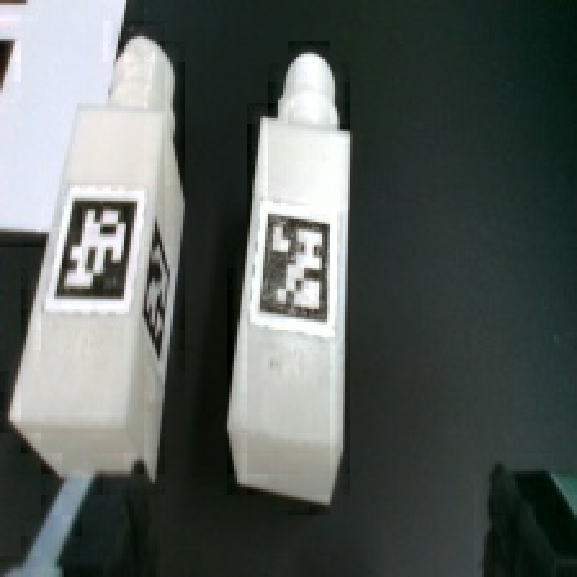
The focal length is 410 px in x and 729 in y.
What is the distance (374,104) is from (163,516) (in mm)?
125

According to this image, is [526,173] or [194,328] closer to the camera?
[194,328]

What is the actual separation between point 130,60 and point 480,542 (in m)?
0.149

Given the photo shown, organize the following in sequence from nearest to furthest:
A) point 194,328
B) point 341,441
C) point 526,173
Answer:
1. point 341,441
2. point 194,328
3. point 526,173

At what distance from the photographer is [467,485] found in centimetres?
13.2

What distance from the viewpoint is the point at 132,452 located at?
0.110 metres

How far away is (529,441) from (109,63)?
184mm

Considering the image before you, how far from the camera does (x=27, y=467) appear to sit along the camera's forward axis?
129 millimetres

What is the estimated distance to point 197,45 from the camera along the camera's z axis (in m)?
0.185

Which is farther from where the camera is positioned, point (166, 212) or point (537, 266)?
point (537, 266)

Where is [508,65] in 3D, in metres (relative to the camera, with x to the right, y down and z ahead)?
(0.099, -0.056, 0.187)

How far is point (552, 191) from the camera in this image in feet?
0.549

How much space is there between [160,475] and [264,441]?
0.144 feet

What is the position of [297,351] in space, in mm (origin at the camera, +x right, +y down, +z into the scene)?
(1, 10, 109)

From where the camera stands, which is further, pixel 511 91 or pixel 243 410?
pixel 511 91

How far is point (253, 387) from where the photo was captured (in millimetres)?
106

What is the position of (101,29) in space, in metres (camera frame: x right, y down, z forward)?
(-0.086, -0.064, 0.184)

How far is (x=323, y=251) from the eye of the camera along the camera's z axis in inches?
4.69

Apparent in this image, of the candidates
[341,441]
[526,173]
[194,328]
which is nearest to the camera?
[341,441]

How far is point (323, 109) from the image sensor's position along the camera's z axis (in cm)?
14.3

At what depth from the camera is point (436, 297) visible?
15.1 cm

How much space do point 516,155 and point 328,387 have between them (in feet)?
0.384

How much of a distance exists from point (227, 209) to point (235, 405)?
6.6 centimetres
